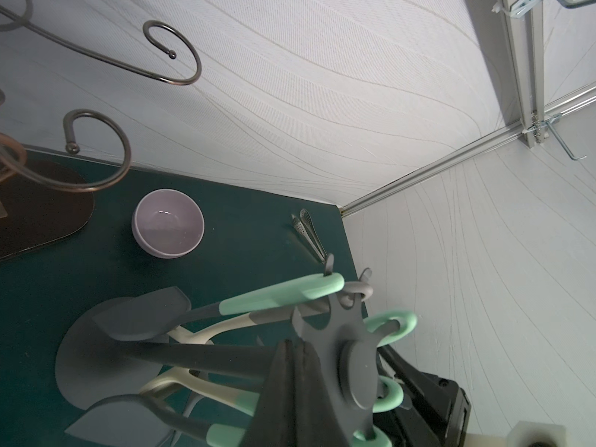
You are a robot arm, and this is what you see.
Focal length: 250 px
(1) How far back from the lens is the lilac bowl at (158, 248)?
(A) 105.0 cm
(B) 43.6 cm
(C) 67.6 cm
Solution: (B)
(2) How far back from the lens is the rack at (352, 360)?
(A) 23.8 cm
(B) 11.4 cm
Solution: (B)
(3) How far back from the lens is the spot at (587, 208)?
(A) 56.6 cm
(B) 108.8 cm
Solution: (A)
